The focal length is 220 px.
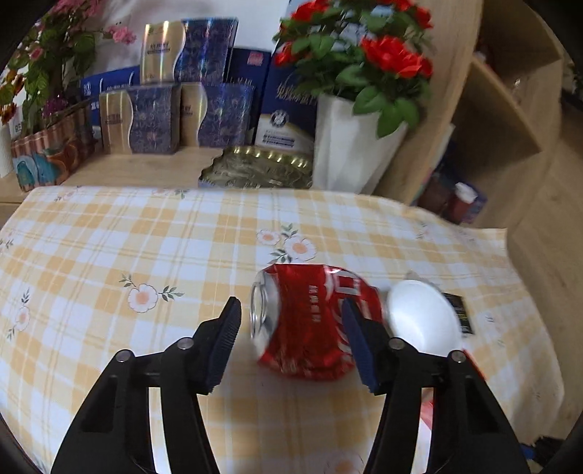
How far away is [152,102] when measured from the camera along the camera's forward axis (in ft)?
1.12

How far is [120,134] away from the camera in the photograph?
0.38 metres

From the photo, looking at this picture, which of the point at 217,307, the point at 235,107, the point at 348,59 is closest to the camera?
the point at 217,307

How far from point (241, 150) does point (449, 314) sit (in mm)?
513

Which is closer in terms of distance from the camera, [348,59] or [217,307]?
[217,307]

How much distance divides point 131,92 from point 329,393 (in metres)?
0.61

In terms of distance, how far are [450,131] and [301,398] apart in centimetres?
48.7

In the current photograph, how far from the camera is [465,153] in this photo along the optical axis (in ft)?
1.88

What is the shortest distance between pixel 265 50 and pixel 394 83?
344 mm

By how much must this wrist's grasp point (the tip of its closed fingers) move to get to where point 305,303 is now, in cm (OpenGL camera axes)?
(1.2, -1.1, -3.2)

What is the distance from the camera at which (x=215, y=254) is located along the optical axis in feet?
0.74

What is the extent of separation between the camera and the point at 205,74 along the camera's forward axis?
35.5 centimetres

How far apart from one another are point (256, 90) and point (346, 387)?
1.834ft

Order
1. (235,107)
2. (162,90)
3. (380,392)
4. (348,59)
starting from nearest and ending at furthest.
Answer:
(380,392) < (348,59) < (162,90) < (235,107)

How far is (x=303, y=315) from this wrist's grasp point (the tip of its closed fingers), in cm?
3.2

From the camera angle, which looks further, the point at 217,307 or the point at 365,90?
the point at 365,90

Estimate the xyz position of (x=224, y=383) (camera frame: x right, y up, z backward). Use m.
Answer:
(-0.048, -0.103, -0.137)

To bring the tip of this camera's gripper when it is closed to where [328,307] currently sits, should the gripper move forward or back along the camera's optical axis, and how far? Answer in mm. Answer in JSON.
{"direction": "forward", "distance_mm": 35}

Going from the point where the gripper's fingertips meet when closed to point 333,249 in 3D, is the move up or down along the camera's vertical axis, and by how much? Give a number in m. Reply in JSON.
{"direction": "up", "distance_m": 0.025}

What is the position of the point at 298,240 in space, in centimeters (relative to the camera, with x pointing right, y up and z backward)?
(1.0, 0.2, -26.9)

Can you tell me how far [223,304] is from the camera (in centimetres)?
18.6

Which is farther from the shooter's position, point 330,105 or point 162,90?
point 162,90

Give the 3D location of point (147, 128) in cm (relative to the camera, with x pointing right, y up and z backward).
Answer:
(-31.9, 25.4, -38.1)

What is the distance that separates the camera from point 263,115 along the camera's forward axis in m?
0.49

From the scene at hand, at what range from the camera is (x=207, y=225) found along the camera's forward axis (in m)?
0.25

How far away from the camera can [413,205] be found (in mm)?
420

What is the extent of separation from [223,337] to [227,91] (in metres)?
0.49
